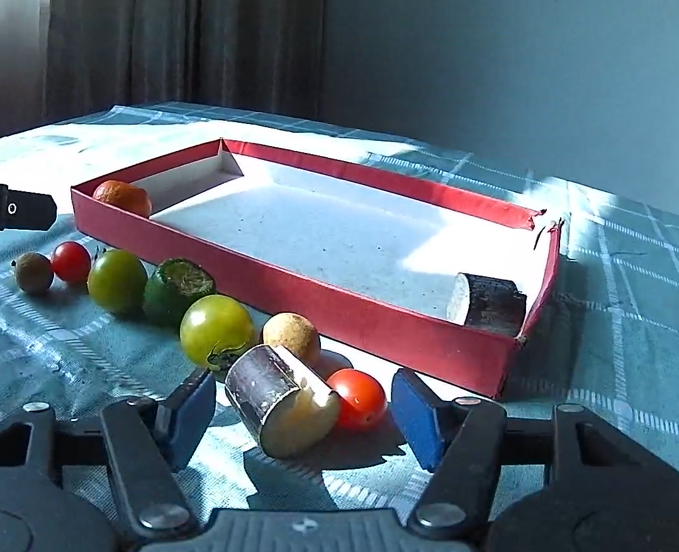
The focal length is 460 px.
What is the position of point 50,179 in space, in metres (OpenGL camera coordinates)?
(-0.291, 0.098, -0.406)

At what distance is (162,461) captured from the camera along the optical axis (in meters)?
0.07

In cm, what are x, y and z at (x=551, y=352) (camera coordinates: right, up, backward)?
(12.1, -4.3, -24.9)

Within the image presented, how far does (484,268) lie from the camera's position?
32.8 centimetres

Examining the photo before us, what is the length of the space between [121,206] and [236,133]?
1.079 feet

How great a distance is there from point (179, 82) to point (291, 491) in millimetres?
1095

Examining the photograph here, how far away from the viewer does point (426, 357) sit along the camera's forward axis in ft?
0.72

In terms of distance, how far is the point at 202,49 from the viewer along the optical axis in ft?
3.49

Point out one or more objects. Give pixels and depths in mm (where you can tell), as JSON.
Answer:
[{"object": "red shallow box", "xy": [284, 262]}, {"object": "dark cut chunk", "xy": [491, 301], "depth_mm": 236}, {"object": "orange", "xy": [123, 197], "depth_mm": 304}]

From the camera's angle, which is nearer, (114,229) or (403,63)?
(114,229)

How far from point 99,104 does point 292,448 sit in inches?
42.59

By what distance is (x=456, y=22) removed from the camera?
3.548 ft

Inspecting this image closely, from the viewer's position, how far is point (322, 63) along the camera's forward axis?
137.5 centimetres

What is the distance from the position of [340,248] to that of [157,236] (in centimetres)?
12.7

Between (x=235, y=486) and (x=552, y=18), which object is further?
(x=552, y=18)

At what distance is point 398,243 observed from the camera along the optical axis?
0.35 m

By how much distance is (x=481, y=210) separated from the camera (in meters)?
0.37

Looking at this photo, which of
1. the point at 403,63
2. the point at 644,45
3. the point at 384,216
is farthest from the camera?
the point at 403,63
